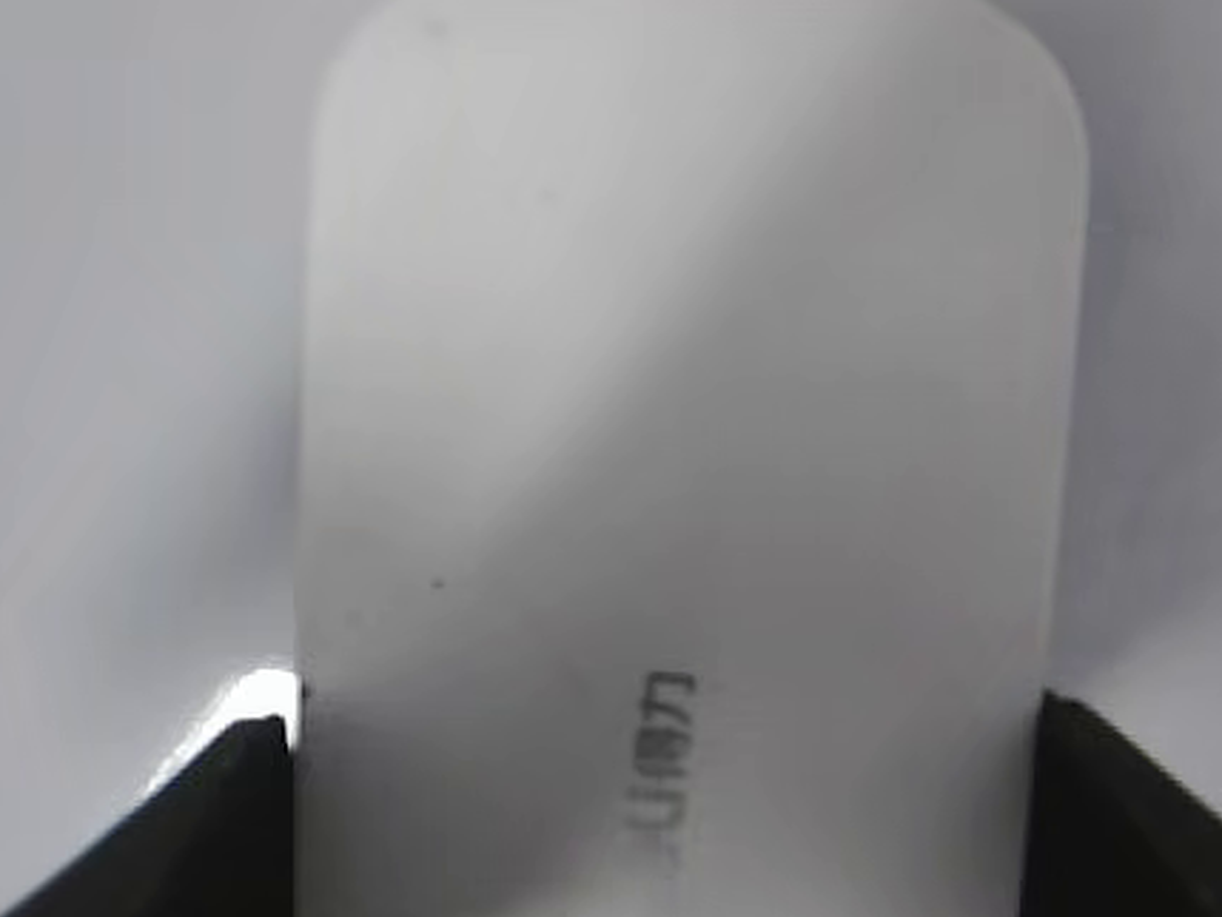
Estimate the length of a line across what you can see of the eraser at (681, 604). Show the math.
True size ≈ 5.9 cm
Edges: (297, 600), (1049, 609)
Size in the image = √((1049 − 297)² + (609 − 600)²) = 752 px
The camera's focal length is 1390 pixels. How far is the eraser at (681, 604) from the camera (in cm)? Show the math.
Distance = focal length × true size / size in the image = 1390 × 5.9 / 752 = 10.9 cm
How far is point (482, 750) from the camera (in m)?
0.11
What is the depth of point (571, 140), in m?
0.11
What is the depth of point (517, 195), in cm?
10.7
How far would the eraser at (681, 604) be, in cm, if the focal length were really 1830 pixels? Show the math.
Distance = focal length × true size / size in the image = 1830 × 5.9 / 752 = 14.4 cm
